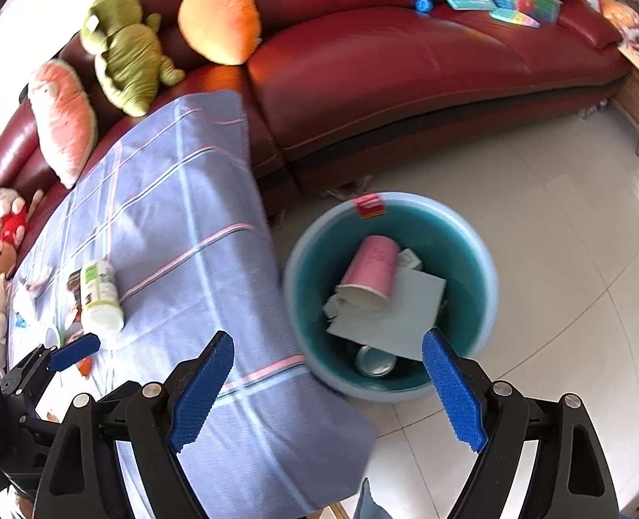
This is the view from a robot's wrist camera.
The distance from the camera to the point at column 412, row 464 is 513 mm.
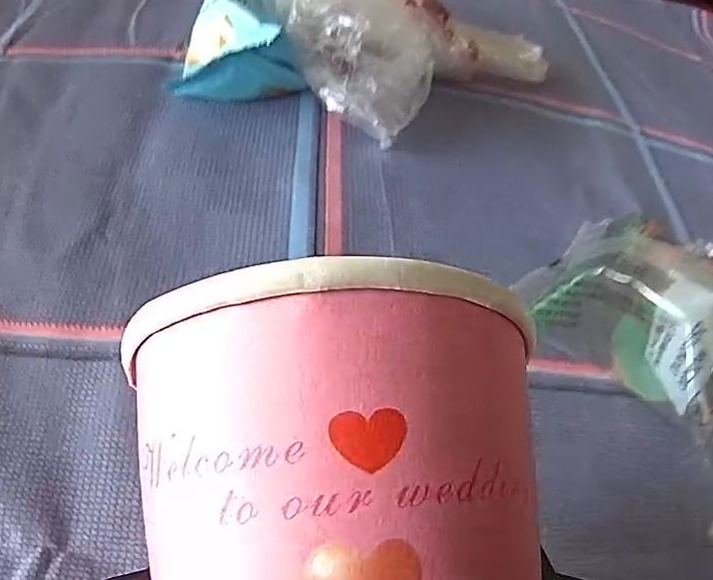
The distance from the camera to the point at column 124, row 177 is 219 mm.
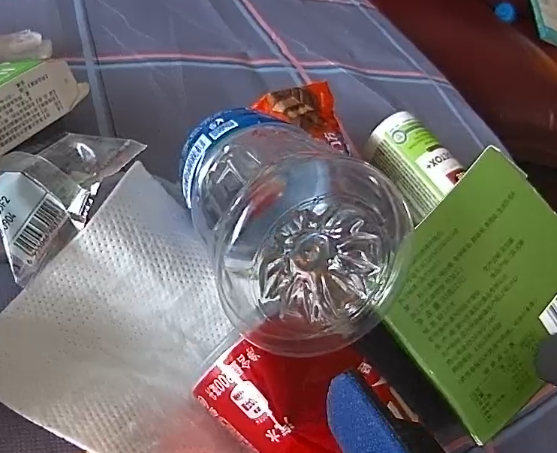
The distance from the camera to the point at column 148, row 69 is 320 mm.
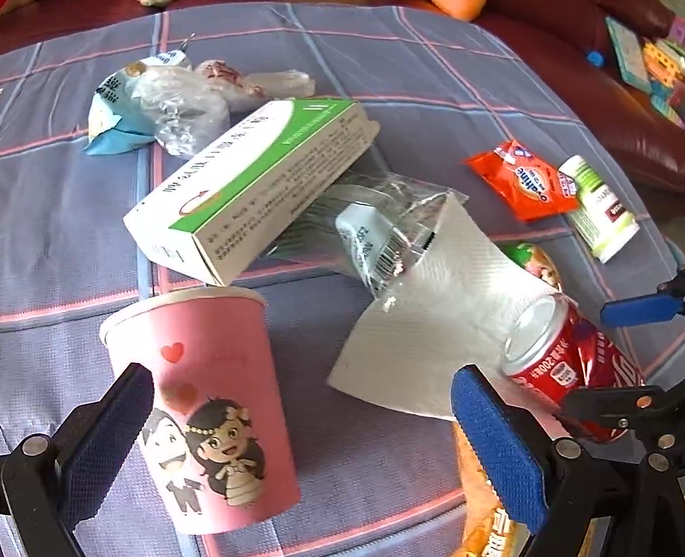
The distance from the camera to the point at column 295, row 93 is 284 mm.
